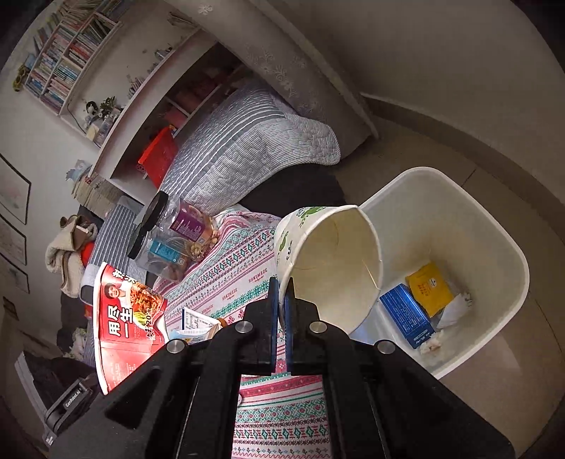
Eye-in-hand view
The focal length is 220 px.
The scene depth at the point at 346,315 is one hundred thirty-four millimetres.
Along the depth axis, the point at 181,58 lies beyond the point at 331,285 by four hundred eighty-five millimetres.
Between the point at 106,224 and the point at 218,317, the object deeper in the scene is the point at 106,224.
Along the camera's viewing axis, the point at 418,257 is three hundred sixty-five millimetres out.
